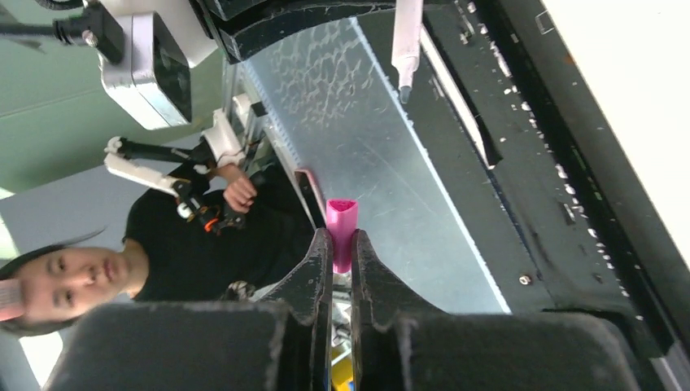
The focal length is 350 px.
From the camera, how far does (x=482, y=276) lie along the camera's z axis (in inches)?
14.33

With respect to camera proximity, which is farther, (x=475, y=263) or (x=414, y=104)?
(x=475, y=263)

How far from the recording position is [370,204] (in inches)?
19.97

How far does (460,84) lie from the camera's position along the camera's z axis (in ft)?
0.956

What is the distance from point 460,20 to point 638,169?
0.156m

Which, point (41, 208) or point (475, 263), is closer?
point (475, 263)

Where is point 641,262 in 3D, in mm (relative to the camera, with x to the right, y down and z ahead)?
(202, 46, 238)

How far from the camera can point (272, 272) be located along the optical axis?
3.287ft

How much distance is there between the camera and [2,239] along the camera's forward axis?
3.866 feet

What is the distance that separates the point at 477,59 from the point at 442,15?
1.81 inches

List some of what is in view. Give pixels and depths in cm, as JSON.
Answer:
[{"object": "stubby magenta plastic cap", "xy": [341, 228], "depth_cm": 13.6}]

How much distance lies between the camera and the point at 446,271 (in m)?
0.419

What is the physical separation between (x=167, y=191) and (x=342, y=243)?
0.967m

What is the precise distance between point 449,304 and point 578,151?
10.30 inches

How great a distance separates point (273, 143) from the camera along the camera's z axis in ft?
2.592

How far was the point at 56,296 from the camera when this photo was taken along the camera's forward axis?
2.687 feet

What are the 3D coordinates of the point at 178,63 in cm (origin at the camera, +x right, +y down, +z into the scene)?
(-8.6, -6.7, 17.7)
